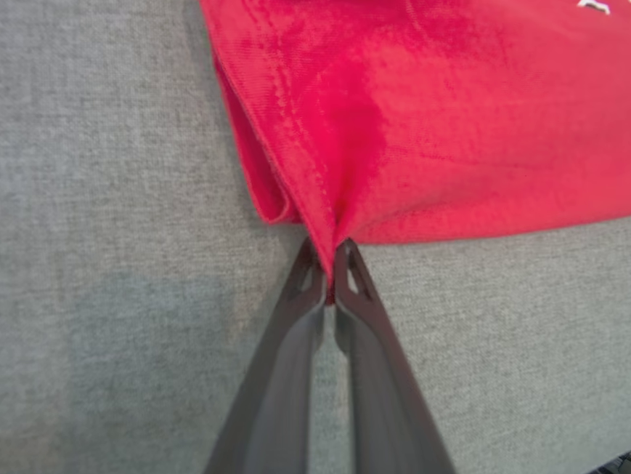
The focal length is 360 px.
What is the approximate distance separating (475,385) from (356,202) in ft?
0.252

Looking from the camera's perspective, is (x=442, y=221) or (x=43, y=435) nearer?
(x=43, y=435)

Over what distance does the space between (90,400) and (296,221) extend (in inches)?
2.68

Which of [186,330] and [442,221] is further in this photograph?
[442,221]

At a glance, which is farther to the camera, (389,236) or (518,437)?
(518,437)

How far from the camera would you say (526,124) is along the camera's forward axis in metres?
0.115

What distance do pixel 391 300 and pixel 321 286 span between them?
0.116 ft

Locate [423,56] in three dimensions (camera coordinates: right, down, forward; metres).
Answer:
(0.033, -0.055, 0.106)

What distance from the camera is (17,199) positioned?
81 millimetres

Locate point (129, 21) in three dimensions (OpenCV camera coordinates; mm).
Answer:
(-49, -57, 90)

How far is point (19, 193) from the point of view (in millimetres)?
81

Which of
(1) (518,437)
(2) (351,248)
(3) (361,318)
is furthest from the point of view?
(1) (518,437)

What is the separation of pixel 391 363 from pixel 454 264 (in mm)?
62

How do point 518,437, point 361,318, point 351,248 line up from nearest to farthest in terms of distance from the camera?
1. point 361,318
2. point 351,248
3. point 518,437

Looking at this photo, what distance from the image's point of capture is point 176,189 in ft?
0.301

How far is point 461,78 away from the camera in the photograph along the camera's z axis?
10.9 cm

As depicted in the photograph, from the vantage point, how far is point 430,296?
11.4 centimetres

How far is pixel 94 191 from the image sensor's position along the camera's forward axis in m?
0.086

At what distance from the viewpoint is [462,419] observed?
12.0cm

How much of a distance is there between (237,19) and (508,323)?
129 mm

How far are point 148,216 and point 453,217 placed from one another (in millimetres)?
91

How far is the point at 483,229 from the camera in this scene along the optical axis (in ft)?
0.392

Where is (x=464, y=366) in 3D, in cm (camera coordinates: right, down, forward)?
(4.9, 4.3, 11.9)
